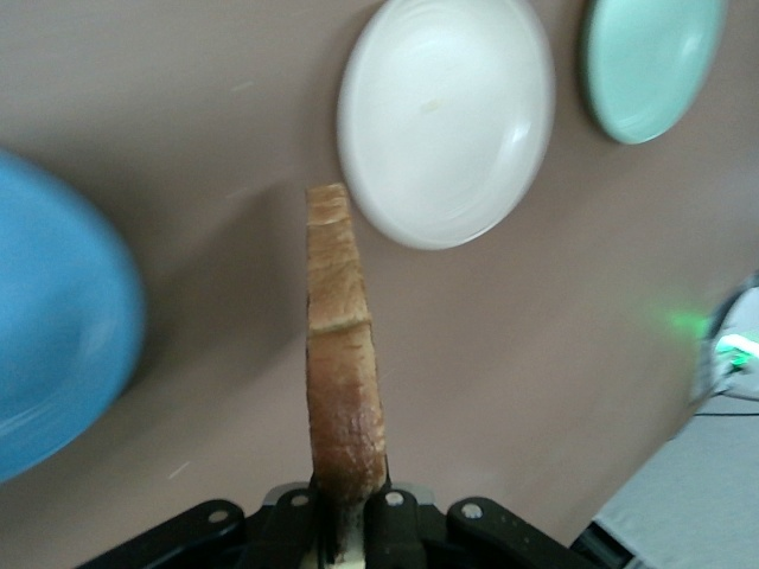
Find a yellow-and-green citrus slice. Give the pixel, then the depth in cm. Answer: The camera can't see the yellow-and-green citrus slice from here.
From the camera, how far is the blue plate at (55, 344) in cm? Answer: 27.4 cm
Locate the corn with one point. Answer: I'd need a view that shows the corn, and this one doesn't.
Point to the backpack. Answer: There isn't a backpack in this view.
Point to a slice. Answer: (340, 356)
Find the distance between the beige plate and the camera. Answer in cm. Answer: 36.7 cm
